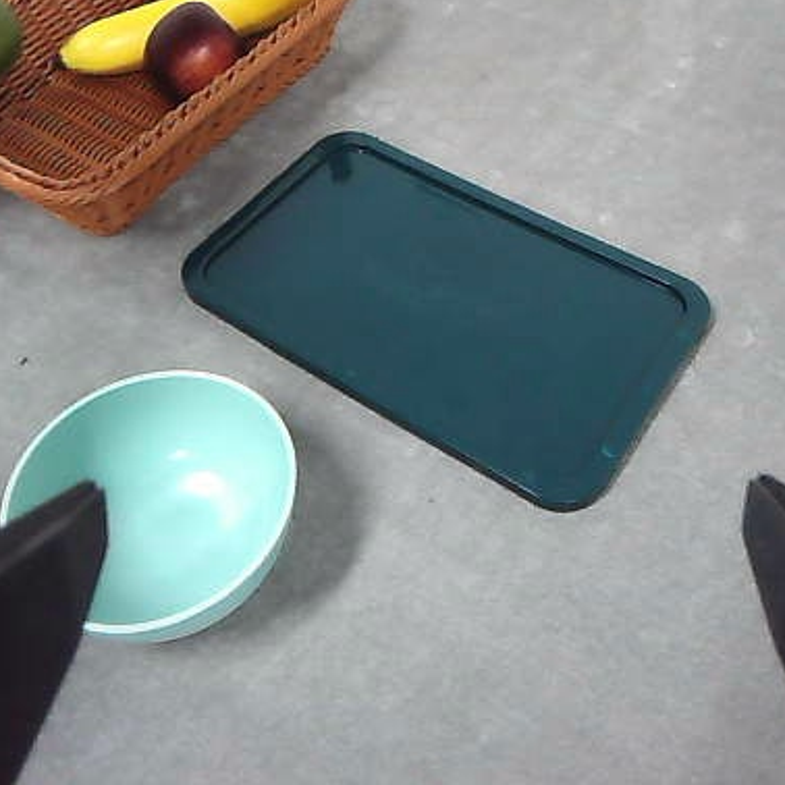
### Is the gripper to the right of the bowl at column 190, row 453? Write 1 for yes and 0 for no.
1

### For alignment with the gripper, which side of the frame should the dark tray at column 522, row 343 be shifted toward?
left

